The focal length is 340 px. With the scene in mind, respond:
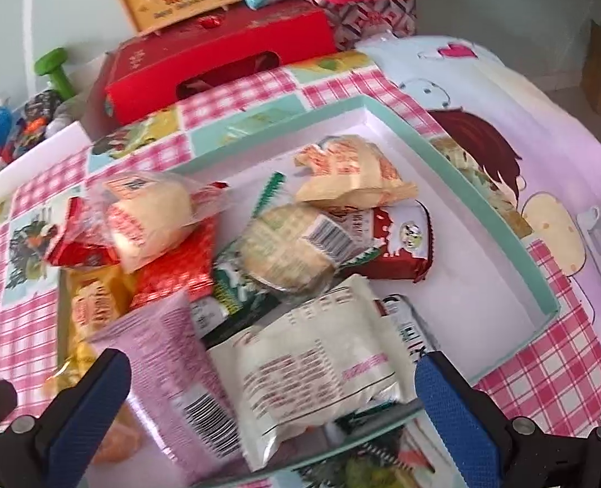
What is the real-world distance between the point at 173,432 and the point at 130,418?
0.060 metres

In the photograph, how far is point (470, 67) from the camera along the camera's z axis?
32.3 cm

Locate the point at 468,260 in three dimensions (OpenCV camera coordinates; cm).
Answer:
(10.6, 1.0, 19.7)

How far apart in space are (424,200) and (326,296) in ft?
0.402

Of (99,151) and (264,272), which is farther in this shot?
(99,151)

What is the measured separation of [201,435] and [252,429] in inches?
0.97

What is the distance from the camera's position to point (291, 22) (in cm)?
40.8

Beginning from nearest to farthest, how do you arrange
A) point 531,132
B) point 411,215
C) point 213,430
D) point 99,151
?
1. point 213,430
2. point 411,215
3. point 531,132
4. point 99,151

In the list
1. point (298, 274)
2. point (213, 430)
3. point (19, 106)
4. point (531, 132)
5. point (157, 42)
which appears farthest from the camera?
point (19, 106)

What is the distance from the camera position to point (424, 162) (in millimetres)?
235

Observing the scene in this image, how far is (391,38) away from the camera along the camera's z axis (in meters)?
0.481

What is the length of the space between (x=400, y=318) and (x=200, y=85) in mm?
410

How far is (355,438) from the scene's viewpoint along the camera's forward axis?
0.136 m

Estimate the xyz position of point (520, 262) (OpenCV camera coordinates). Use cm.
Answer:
(12.7, 1.0, 16.8)

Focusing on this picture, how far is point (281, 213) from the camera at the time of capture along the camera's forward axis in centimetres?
18.6

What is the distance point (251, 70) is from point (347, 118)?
0.747 ft

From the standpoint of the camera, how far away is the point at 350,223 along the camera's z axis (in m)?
0.197

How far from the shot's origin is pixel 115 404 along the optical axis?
83mm

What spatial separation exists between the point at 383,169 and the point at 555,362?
0.502ft

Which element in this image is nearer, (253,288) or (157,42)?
(253,288)

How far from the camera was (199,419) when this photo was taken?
134 mm

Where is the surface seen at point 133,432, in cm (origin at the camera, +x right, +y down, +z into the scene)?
(-9.3, 10.7, 15.7)

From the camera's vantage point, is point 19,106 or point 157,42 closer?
point 157,42
